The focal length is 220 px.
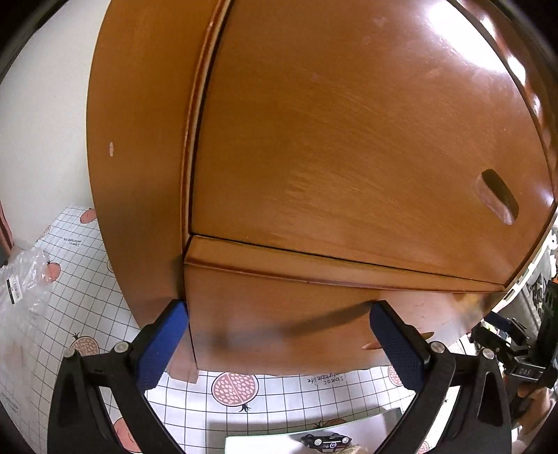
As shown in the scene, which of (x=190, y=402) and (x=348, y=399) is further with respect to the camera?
(x=348, y=399)

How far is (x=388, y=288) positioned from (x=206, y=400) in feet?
0.970

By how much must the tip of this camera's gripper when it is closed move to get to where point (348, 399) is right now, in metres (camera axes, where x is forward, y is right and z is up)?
(0.140, 0.118, -0.235)

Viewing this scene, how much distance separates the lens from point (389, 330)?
8.6cm

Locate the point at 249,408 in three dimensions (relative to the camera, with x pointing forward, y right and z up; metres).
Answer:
(0.239, -0.042, -0.246)

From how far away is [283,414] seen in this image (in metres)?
0.241

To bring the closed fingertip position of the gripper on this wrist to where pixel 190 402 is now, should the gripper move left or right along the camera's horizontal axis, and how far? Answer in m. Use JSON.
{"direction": "left", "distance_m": 0.126}

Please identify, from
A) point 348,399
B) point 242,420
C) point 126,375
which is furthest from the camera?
point 348,399

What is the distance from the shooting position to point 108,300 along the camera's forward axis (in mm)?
294

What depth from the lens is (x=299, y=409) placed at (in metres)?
0.252

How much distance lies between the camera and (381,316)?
3.83 inches

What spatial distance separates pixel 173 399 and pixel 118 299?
211 millimetres

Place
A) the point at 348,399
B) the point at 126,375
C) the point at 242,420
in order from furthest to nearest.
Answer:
the point at 348,399, the point at 242,420, the point at 126,375

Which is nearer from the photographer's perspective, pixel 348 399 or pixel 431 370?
pixel 431 370

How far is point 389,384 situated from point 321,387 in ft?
0.463

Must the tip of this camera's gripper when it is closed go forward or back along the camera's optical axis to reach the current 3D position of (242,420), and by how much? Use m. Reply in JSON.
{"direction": "forward", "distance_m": 0.091}

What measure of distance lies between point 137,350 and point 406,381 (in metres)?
0.111

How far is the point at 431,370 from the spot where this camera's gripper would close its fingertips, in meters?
0.098

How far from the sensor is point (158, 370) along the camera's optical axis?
6.8 cm

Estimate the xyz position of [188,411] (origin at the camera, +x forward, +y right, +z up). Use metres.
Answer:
(0.210, -0.127, -0.244)

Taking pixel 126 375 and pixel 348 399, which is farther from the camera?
pixel 348 399

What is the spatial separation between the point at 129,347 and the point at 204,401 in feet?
0.852

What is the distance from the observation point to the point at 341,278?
9.5cm

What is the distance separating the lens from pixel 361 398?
27.2cm

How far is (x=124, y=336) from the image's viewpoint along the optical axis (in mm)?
260

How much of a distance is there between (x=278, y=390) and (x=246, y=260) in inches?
11.61

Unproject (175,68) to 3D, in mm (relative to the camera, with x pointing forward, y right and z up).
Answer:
(42, -30, 50)
